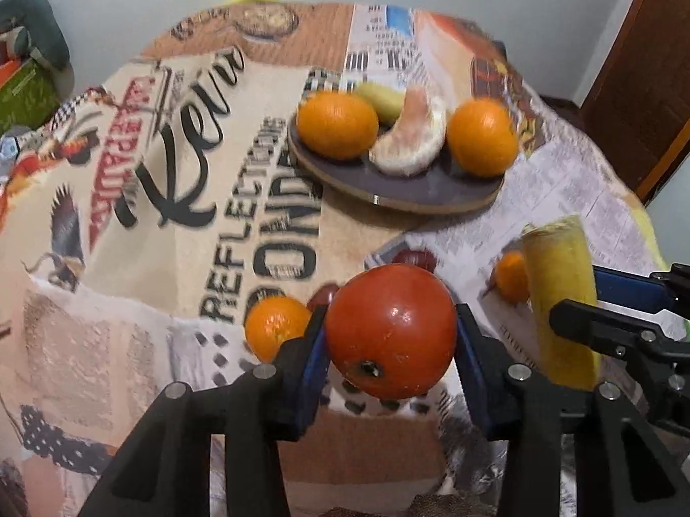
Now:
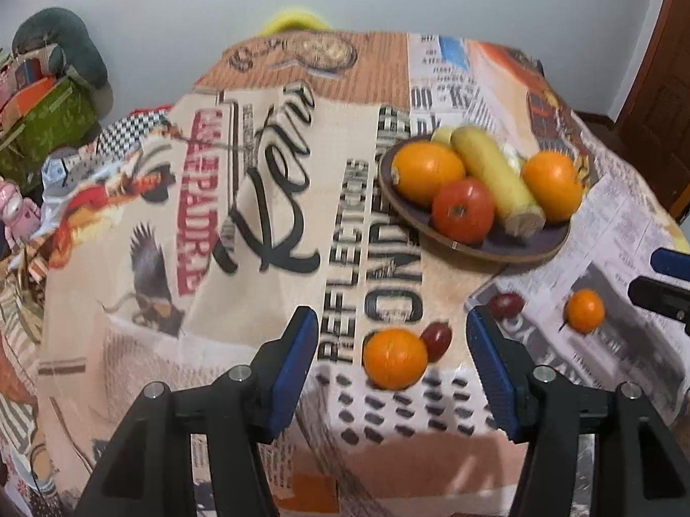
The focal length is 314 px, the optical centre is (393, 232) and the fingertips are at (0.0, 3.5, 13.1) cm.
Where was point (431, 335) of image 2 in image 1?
[323, 296]
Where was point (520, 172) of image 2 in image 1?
[446, 124]
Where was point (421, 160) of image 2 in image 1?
[328, 109]
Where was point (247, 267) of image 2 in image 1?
[146, 222]
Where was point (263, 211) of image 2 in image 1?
[170, 167]
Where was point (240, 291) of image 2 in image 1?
[136, 246]
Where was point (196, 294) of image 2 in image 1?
[95, 249]
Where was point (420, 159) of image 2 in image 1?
[327, 108]
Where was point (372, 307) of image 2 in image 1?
[261, 261]
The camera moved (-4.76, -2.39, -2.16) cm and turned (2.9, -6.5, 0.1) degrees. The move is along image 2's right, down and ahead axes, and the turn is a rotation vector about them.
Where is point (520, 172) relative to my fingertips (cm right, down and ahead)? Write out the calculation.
Match in image 1: (446, 124)
Lens distortion: too large to triangulate
Depth by eye ≈ 27.2 cm
Right of the camera ≈ 11.9 cm
Down from the camera ≈ -5.7 cm
Offset = (right, down, depth) - fingertips = (11.9, -5.7, 27.2) - (0.0, 3.5, 13.1) = (11.9, -9.2, 14.1) cm
Between the fingers? no
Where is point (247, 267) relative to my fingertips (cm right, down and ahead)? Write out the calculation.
Match in image 1: (146, 222)
Lens distortion: too large to triangulate
Depth by eye ≈ 21.3 cm
Right of the camera ≈ -10.8 cm
Down from the camera ≈ 2.6 cm
Offset = (right, down, depth) - fingertips = (-10.8, 2.6, 21.3) - (0.0, 3.5, 13.1) = (-10.8, -0.9, 8.2) cm
Between the fingers? no
